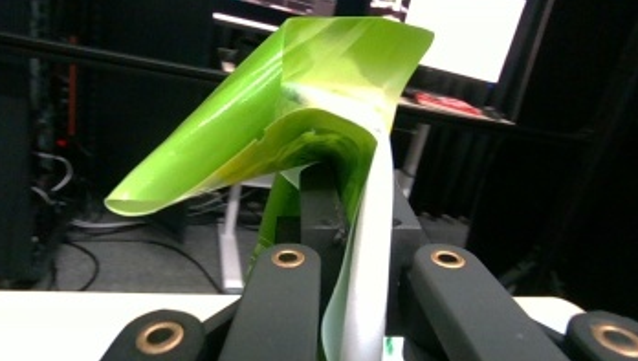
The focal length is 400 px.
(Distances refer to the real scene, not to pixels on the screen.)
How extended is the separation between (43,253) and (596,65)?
1.812 metres

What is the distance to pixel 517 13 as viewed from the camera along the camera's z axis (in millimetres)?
1595

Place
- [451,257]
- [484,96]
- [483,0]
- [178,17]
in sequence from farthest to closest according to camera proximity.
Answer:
1. [484,96]
2. [483,0]
3. [178,17]
4. [451,257]

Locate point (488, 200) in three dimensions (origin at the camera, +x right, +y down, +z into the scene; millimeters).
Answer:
(601, 71, 1429)

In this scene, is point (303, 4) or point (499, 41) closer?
point (303, 4)

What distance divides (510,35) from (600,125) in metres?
0.570

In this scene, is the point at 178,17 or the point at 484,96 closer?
the point at 178,17

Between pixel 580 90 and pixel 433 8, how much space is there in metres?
0.587

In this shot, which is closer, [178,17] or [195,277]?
[178,17]

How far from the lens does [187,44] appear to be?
1.181 metres

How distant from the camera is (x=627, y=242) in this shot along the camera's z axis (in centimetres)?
124.2

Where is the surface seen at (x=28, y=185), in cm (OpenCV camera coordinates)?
(-76.6, 1.5, 102.0)

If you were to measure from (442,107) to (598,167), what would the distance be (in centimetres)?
53.3

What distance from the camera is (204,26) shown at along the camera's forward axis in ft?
3.722

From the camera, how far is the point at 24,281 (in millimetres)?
1118

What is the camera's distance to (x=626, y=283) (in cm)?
123.6

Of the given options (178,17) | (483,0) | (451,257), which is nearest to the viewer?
(451,257)

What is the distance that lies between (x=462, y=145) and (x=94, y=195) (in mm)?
1780

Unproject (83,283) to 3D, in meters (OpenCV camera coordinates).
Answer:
(-0.748, 0.326, 1.244)

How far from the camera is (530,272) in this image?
56.66 inches

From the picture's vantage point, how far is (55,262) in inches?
51.00

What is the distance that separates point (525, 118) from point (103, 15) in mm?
1514

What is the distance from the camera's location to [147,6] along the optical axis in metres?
1.254
